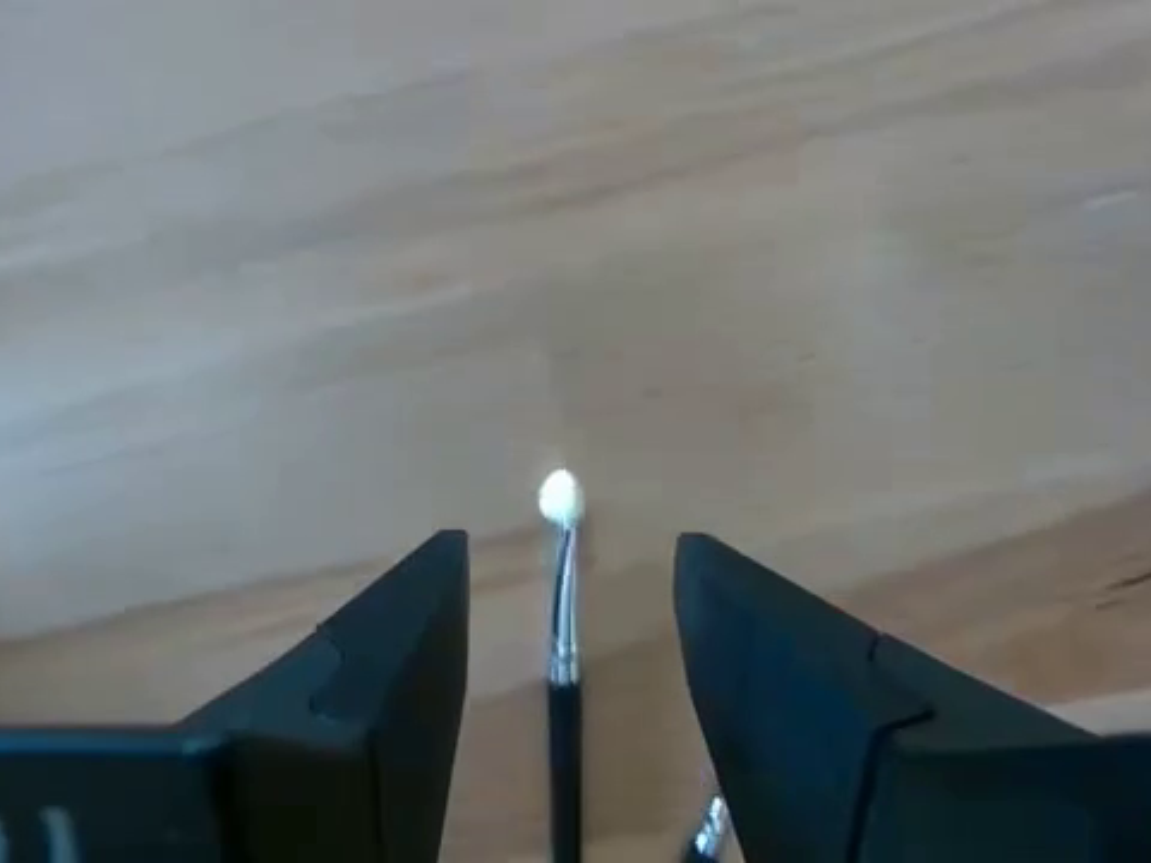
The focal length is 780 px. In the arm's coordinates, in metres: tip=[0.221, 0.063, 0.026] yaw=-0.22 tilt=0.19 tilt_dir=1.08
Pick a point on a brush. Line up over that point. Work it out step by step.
Brush: pixel (559, 629)
Where the gripper would land: (564, 521)
Offset right in the picture ≈ -0.001 m
Offset up in the picture ≈ -0.021 m
Picture right, in the arm's axes = (cos(yaw), sin(yaw)) = (cos(-0.22), sin(-0.22)) = (0.976, -0.218)
Picture up, in the arm's axes = (-sin(yaw), cos(yaw)) = (0.218, 0.976)
Move = offset right * picture right + offset up * picture up = -0.001 * (0.976, -0.218) + (-0.021) * (0.218, 0.976) = (-0.006, -0.020) m
Target = tip + move = (0.221, 0.063) + (-0.006, -0.020) = (0.215, 0.043) m
Length of the move = sqrt((-0.006)^2 + (-0.020)^2) = 0.021 m
Lined up before the move (within 0.02 m)? 0.021 >= 0.02, so no
